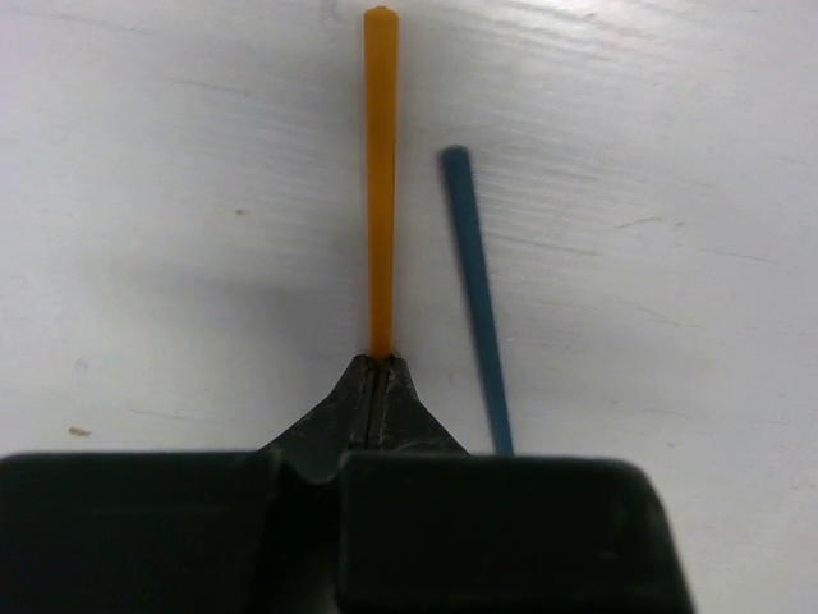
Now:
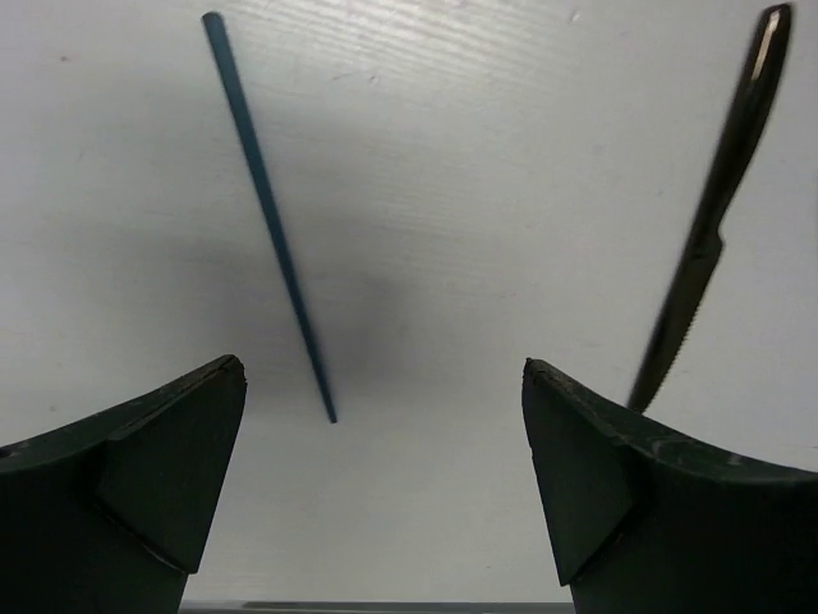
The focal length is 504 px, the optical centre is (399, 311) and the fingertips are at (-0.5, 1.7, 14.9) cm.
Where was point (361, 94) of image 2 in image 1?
[659, 244]
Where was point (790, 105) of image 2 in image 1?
out of view
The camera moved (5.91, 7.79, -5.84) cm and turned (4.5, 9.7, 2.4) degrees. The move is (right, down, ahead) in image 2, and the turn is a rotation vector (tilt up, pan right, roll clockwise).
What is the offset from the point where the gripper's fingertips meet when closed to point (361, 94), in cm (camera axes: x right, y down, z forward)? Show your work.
Same point in image 1: (659, 244)
Lens distortion: small
Without the rotation = (659, 244) rotated by (-4.5, -9.7, -2.4) degrees = (555, 279)
Shift in x = 555 − 361 = 194 px
Pixels from centre = 555 − 399 = 156 px
Depth = (focal length × move right − pixels from centre × move ahead) / shift = (504 × 5.91 − 156 × (-5.84)) / 194 = (2978.64 − (-911.04)) / 194 = 3889.68 / 194 = 20.0 cm
Right of the camera = (x − centre x) × depth / focal length = (361 − 399) × 20.0 / 504 = -1.5 cm
Down from the camera = (y − centre y) × depth / focal length = (94 − 311) × 20.0 / 504 = -8.6 cm
Offset = (right, down, depth) − fingertips = (-1.5, -8.6, 20.0) − (-0.5, 1.7, 14.9) = (-1.0, -10.3, 5.1) cm
Between the fingers? no
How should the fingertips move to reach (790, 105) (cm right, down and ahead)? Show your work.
Same point in image 1: out of view, so can't triangulate
Depth by eye ≈ 22.6 cm
Right of the camera ≈ 17.8 cm
Down from the camera ≈ -9.4 cm
Offset = (right, down, depth) − fingertips = (17.8, -9.4, 22.6) − (-0.5, 1.7, 14.9) = (18.3, -11.1, 7.7) cm
Between the fingers? no
